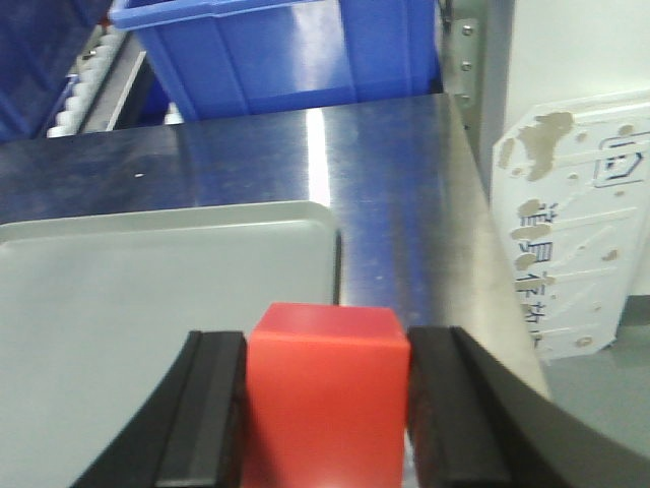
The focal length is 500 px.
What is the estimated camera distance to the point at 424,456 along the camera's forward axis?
0.089m

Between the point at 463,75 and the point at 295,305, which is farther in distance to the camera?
the point at 463,75

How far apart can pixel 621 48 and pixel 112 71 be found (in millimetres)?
759

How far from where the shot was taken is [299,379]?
0.327 ft

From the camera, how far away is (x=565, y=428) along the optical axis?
0.243 ft

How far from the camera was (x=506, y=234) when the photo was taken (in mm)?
927

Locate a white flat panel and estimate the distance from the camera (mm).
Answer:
[574, 225], 924 mm

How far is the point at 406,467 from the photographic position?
0.260m

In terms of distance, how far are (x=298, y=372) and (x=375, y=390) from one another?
16 mm

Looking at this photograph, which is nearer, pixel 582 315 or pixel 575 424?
pixel 575 424

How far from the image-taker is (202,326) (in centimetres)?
36.7

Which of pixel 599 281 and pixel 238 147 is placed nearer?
pixel 238 147

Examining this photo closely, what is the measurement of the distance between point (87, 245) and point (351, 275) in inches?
9.62

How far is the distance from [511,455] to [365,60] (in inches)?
21.31

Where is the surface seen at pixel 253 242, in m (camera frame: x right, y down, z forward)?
(-0.060, 0.012, 0.425)

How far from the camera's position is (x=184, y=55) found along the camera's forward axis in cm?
55.8

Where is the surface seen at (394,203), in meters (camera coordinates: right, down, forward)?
(0.061, -0.021, 0.435)

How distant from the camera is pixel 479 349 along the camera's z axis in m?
0.103
